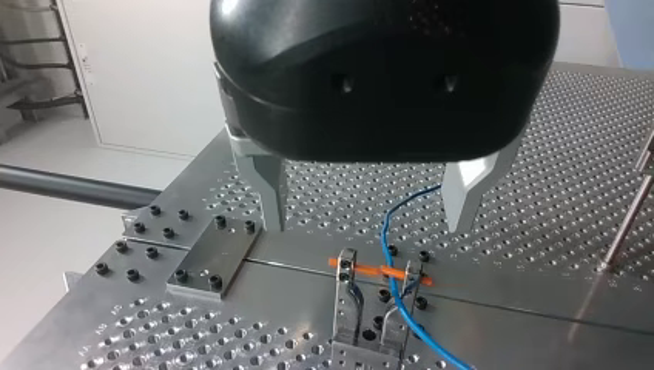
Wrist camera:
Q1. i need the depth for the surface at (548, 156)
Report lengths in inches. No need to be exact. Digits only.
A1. 24

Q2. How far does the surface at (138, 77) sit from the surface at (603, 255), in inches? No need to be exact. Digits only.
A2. 66

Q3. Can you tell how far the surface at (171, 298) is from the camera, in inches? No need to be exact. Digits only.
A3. 15

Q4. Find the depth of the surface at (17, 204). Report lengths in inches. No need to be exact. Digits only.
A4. 64

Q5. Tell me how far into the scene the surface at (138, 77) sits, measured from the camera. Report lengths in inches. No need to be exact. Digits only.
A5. 68

